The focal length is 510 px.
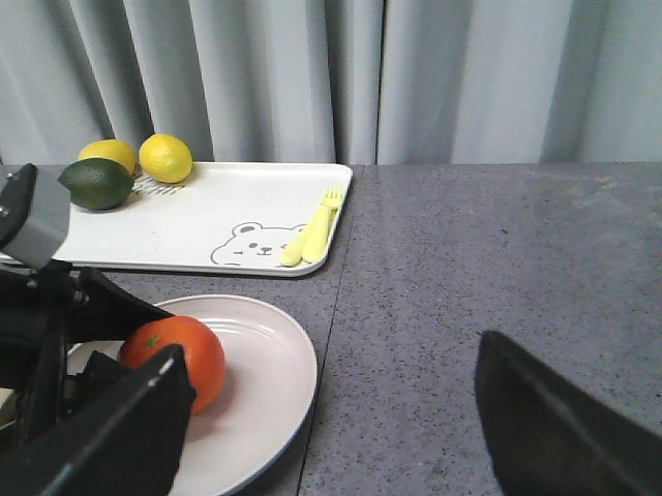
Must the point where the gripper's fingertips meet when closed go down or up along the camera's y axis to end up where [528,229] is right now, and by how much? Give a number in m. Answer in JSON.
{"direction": "up", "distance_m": 0.039}

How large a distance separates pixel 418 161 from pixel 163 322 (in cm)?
49.9

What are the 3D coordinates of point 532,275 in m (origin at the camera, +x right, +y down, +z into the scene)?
(0.193, 0.037, 0.482)

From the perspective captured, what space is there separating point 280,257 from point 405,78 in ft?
1.036

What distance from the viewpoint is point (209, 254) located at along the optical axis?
1.791ft

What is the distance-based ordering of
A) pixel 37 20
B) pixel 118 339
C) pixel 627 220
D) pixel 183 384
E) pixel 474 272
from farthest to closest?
pixel 37 20 → pixel 627 220 → pixel 474 272 → pixel 118 339 → pixel 183 384

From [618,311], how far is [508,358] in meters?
0.395

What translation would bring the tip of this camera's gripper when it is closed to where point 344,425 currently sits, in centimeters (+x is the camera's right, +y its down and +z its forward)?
(0.9, 9.7, 23.1)

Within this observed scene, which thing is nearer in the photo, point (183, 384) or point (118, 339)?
point (183, 384)

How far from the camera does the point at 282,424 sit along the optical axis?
342mm

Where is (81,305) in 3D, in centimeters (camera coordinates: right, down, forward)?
(-15.1, 4.2, 31.4)

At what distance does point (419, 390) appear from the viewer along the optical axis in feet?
1.215

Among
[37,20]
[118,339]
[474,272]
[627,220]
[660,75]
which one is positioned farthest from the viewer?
[37,20]

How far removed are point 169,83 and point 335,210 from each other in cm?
34.5

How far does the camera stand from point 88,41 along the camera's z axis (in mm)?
708

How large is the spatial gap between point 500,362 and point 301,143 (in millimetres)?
671

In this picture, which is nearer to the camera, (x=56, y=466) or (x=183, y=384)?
(x=56, y=466)

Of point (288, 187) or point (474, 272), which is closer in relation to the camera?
point (474, 272)

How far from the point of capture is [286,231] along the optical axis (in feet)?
1.893

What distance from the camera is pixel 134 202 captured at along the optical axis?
66.9 cm

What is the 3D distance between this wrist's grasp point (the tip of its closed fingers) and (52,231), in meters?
0.209

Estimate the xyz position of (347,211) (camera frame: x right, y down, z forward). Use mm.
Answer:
(24, -30, 620)

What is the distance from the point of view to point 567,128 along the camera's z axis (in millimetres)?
701

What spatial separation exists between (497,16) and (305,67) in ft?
0.808

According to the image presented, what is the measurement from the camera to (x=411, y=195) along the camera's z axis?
646 millimetres

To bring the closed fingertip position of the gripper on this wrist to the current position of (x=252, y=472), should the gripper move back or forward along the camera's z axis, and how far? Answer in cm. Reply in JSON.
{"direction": "forward", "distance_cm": 17.3}

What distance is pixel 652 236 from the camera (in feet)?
1.732
